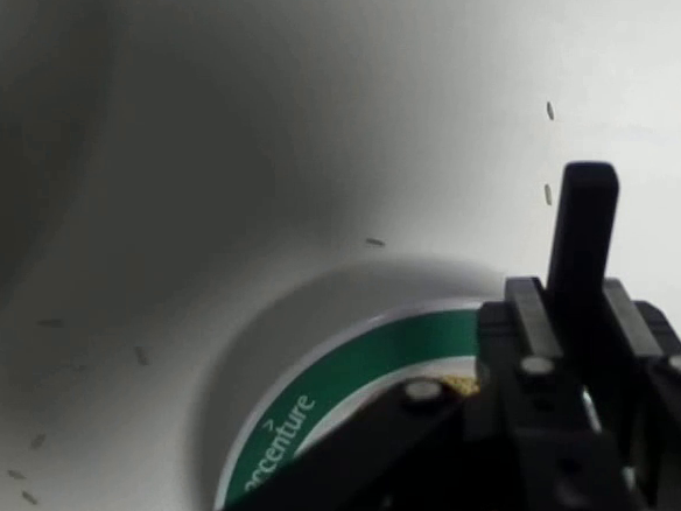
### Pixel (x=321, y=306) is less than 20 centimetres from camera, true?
Nope

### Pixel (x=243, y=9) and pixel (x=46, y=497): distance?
It comes to 19.7 centimetres.

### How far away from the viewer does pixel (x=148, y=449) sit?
Maybe 31.3 centimetres.

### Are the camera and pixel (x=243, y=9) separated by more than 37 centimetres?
Nope

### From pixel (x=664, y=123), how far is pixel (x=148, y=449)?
About 23.0 centimetres apart.

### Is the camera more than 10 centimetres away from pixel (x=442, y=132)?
Yep

